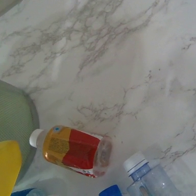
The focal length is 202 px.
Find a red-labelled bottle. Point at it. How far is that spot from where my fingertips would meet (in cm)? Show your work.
Where the fingertips would meet: at (119, 152), depth ≈ 9.3 cm
Red-labelled bottle: at (72, 150), depth ≈ 28.0 cm
Ahead = object depth - fingertip depth = 28.0 - 9.3 = 18.7 cm
Right of the fingertips ≈ -6.4 cm
Down from the fingertips ≈ 6.9 cm
Total distance = √(ahead² + right² + down²) = √(18.7² + (-6.4)² + 6.9²) = 20.9 cm
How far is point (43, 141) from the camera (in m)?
0.320
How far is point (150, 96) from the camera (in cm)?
32.6
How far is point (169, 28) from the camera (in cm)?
35.0
